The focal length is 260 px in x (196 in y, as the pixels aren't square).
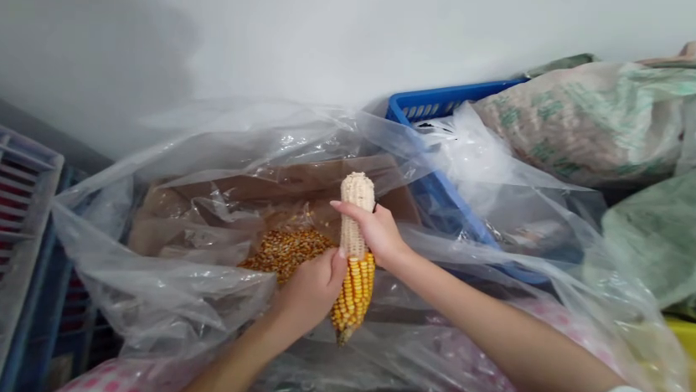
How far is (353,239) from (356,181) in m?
0.092

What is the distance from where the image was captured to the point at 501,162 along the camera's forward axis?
40.0cm

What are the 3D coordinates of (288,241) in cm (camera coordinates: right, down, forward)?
(-14.2, 14.2, 68.4)

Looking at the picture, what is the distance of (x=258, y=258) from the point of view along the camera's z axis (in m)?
0.691

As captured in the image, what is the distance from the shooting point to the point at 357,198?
33.4cm

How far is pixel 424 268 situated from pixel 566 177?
32.8 cm

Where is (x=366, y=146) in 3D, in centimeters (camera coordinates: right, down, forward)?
(3.6, -12.6, 48.6)

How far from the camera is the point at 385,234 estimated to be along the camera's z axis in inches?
12.16

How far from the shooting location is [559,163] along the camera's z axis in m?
0.391

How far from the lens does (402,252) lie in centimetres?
30.1

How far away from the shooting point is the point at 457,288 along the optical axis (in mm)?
278

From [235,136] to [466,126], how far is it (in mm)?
441

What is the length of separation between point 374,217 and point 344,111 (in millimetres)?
290

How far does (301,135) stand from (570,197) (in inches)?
17.86

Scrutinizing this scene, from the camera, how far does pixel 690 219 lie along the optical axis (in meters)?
0.267

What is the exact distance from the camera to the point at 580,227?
1.039ft

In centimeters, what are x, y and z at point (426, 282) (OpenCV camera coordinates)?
(8.2, 11.7, 28.9)
